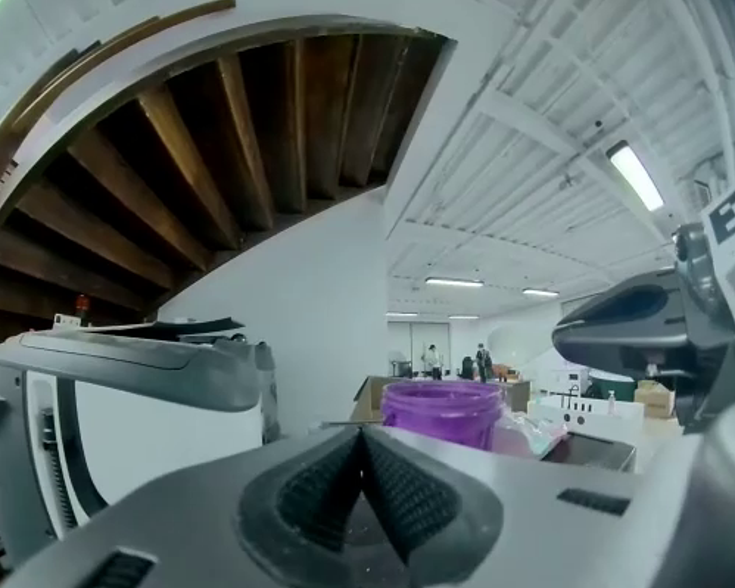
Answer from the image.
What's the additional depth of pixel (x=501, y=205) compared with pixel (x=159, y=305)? 103 centimeters.
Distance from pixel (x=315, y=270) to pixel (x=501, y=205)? 214 centimeters.
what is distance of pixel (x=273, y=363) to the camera 112 centimeters.
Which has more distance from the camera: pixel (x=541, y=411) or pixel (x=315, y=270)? Pixel (x=541, y=411).
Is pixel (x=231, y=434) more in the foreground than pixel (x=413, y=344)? Yes.
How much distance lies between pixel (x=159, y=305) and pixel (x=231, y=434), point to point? 160 centimeters.
